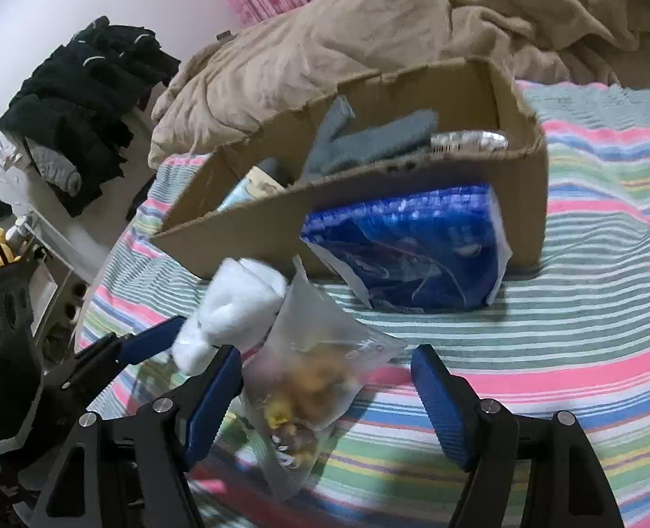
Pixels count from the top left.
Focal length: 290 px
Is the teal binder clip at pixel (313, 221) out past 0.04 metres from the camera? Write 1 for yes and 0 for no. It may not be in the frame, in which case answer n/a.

n/a

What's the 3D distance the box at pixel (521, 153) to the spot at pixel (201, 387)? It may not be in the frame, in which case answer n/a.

0.126 metres

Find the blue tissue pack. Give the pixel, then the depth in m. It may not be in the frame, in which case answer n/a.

(409, 251), 0.095 metres

